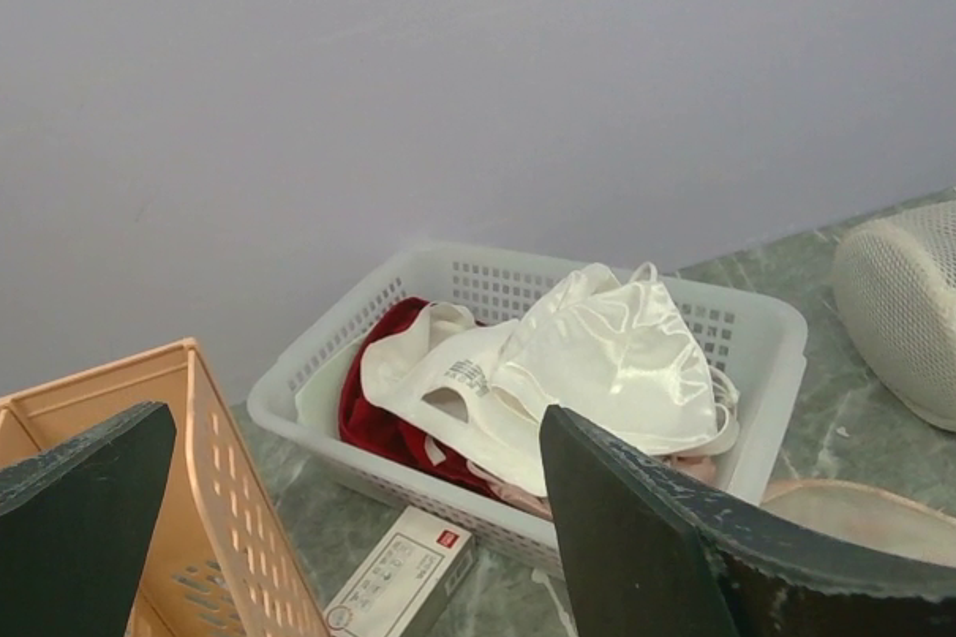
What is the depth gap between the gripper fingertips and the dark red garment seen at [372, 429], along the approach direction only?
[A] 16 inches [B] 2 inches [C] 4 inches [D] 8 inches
[D] 8 inches

